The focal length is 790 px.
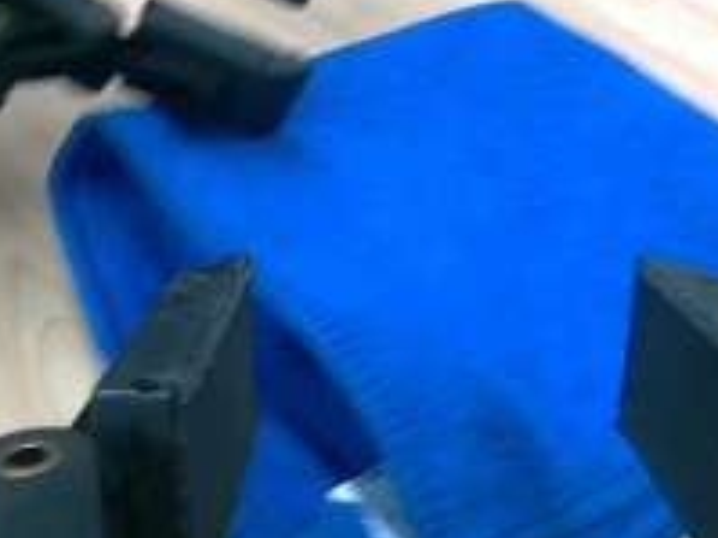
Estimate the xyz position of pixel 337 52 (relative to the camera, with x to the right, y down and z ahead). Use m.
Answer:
(-0.006, -0.059, 0.214)

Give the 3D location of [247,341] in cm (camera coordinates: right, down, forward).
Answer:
(-1.3, 0.8, 9.2)

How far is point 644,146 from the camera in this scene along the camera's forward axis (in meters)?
0.191

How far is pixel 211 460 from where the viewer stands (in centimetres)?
7.7

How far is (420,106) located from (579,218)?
0.051m

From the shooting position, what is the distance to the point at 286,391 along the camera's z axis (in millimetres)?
172

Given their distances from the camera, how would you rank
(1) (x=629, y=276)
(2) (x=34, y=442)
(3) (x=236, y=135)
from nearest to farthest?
(2) (x=34, y=442)
(1) (x=629, y=276)
(3) (x=236, y=135)

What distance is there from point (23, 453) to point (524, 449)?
0.343ft

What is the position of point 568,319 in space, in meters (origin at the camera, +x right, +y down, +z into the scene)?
(0.046, 0.011, 0.172)

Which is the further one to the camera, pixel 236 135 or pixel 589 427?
pixel 236 135

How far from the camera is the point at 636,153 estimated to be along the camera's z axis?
190mm

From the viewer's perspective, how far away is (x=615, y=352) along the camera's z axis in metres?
0.165

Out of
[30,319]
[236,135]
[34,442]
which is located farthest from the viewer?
[30,319]

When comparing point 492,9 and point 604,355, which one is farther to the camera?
point 492,9

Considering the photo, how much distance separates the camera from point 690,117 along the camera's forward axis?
192 millimetres

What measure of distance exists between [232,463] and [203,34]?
121 mm

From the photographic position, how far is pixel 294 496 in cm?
16.0

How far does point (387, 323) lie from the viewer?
17.3 centimetres

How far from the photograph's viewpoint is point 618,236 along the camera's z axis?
0.589ft

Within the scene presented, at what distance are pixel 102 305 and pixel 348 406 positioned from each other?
8.2 cm

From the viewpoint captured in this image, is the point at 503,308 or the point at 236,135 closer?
the point at 503,308

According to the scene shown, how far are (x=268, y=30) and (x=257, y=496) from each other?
0.182 meters

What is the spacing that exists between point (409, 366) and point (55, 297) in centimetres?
11.5
